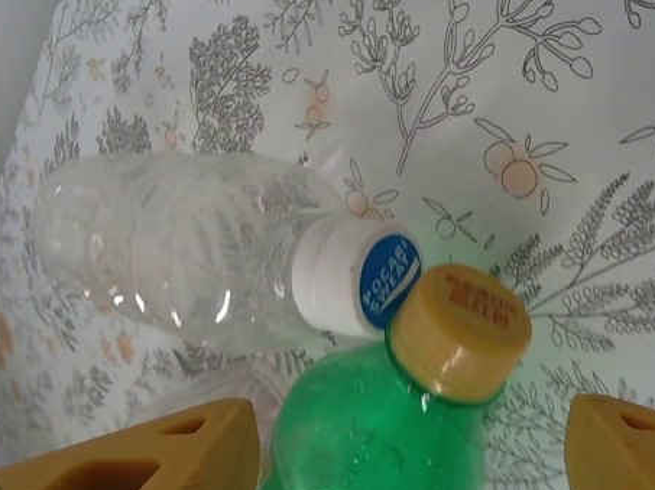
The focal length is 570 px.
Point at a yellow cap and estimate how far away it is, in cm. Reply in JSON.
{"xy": [459, 328], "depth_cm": 12.3}
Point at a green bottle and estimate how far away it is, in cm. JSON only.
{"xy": [365, 466], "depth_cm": 13.6}
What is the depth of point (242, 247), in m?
0.153
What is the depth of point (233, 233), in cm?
15.5
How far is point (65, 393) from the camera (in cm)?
41.8
